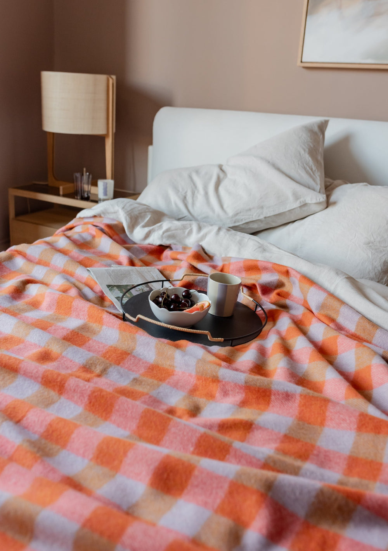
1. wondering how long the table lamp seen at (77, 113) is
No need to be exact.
0.5 metres
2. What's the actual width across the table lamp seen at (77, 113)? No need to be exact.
0.3 metres
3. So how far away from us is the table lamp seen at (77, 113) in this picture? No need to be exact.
3.0 metres
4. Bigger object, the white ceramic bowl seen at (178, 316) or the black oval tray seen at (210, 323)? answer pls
The black oval tray
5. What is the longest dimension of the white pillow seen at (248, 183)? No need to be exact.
0.7 metres
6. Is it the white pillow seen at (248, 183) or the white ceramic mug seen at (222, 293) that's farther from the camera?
The white pillow
